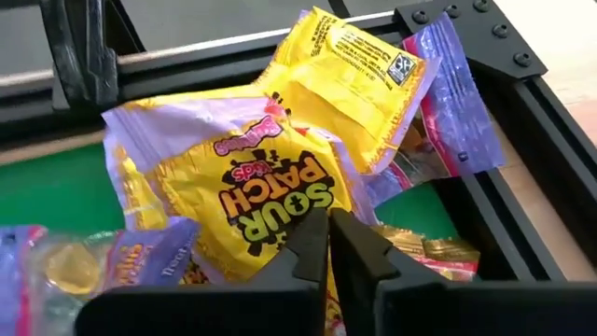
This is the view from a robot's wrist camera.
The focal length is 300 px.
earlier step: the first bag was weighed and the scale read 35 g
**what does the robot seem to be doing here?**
picking up candy packets

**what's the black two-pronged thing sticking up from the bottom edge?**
gripper

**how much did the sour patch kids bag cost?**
can't tell from the photo

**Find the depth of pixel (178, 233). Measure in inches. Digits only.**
4.1

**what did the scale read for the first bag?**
the scale read 35 g for the first bag.

